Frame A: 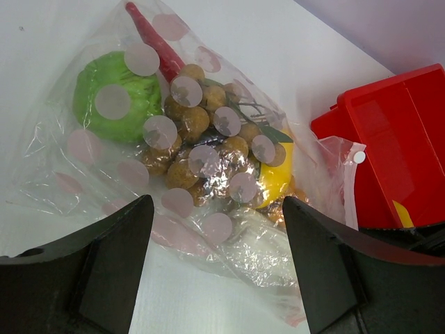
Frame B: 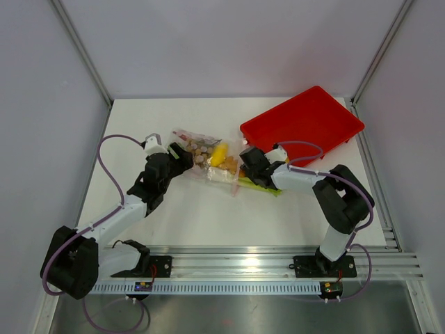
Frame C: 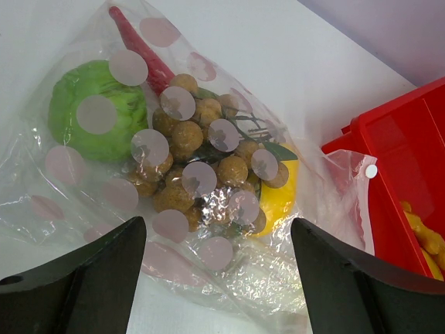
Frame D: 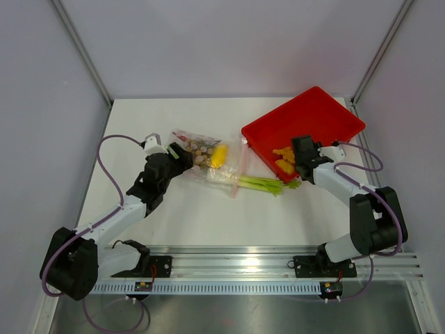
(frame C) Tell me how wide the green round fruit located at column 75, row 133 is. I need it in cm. approx. 6.7 cm
